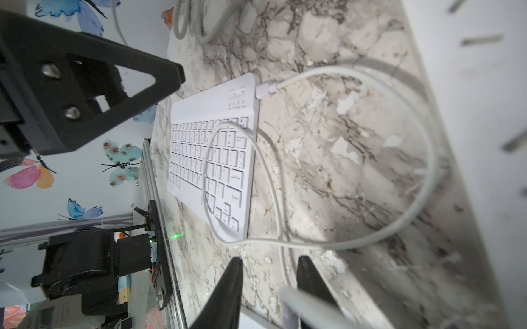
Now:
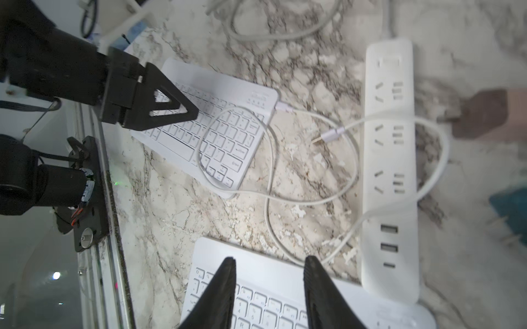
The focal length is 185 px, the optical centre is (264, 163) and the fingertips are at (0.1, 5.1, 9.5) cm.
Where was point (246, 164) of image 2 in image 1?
[245, 193]
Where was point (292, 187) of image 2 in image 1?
[312, 215]
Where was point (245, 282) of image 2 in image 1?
out of view
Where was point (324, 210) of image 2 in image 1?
[384, 257]
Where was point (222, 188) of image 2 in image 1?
[229, 236]
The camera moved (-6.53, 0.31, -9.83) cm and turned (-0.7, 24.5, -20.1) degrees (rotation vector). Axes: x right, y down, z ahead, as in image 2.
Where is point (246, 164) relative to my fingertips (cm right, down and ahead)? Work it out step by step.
Match in image 1: (245, 193)
Lens distortion: small
Corrected for the turn = (245, 193) rotated by (0.7, -24.5, 20.1) degrees = (146, 170)
Shift in x = 146 - 246 = -100 px
Pixels from centre = 146 - 264 = -118 px
Depth = (focal length × move right - pixels from centre × move ahead) / shift = (185 × (-6.53) - (-118) × (-9.83)) / (-100) = (-1208.05 - 1159.94) / (-100) = -2367.99 / (-100) = 23.7 cm
Right of the camera = (x - centre x) × depth / focal length = (246 - 264) × 23.7 / 185 = -2.3 cm
Down from the camera = (y - centre y) × depth / focal length = (164 - 163) × 23.7 / 185 = 0.1 cm
Offset = (right, down, depth) - fingertips = (-2.3, 0.1, 23.7) - (0.1, 5.1, 9.5) = (-2.4, -5.0, 14.2) cm
Would the fingertips close on that exact spot? no
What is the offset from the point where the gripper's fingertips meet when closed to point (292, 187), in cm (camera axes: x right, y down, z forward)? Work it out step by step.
Match in image 1: (312, 215)
Lens distortion: small
Corrected for the turn = (312, 215) rotated by (0.7, -24.5, 20.1) degrees = (213, 212)
Shift in x = 213 - 292 = -79 px
Pixels from centre = 213 - 264 = -51 px
Depth = (focal length × move right - pixels from centre × move ahead) / shift = (185 × (-6.53) - (-51) × (-9.83)) / (-79) = (-1208.05 - 501.33) / (-79) = -1709.38 / (-79) = 21.6 cm
Right of the camera ≈ 3.3 cm
Down from the camera ≈ 2.6 cm
Offset = (right, down, depth) - fingertips = (3.3, 2.6, 21.6) - (0.1, 5.1, 9.5) = (3.2, -2.5, 12.1) cm
Would the fingertips close on that exact spot? no
